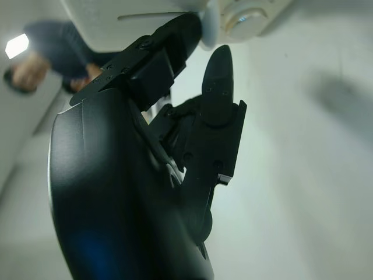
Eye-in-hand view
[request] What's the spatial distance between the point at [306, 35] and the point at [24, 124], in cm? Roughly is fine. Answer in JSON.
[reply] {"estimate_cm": 356}
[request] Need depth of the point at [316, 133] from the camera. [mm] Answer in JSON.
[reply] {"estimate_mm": 121}
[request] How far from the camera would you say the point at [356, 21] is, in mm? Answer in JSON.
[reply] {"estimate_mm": 85}
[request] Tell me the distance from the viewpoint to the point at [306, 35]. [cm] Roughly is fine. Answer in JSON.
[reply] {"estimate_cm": 11}
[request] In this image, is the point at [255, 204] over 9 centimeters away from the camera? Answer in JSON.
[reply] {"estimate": true}
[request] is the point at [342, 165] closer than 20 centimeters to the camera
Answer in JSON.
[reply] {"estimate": true}
